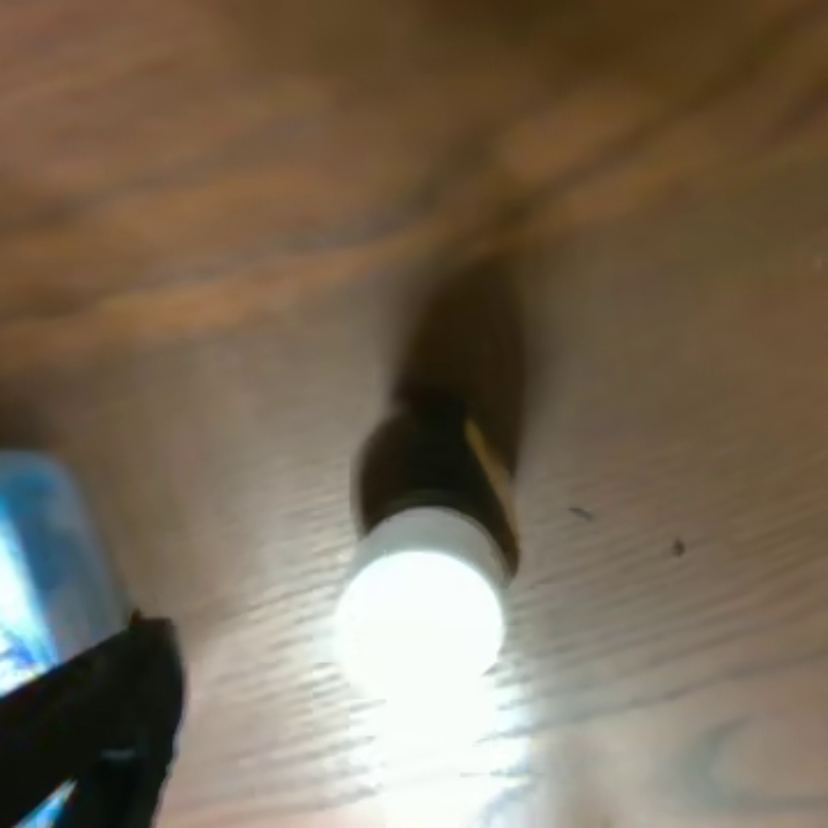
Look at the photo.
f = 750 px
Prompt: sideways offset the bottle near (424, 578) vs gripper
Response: Left: 18 mm

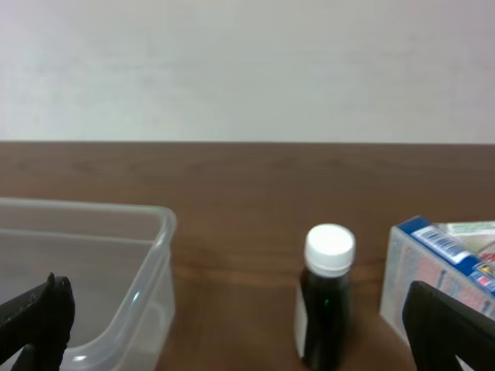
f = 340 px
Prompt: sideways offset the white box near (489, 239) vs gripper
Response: Right: 221 mm

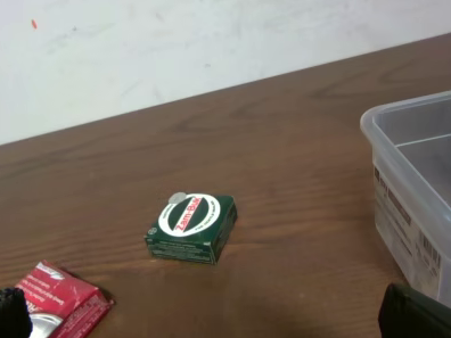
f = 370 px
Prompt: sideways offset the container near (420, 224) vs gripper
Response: Right: 121 mm

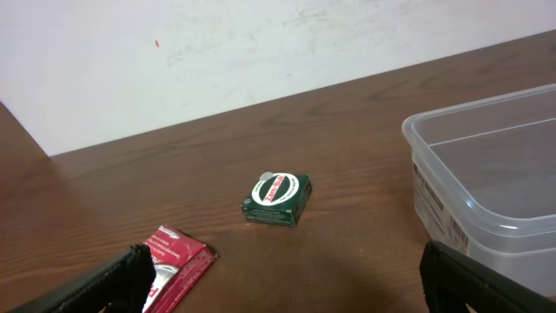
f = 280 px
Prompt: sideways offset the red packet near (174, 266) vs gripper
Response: Left: 98 mm

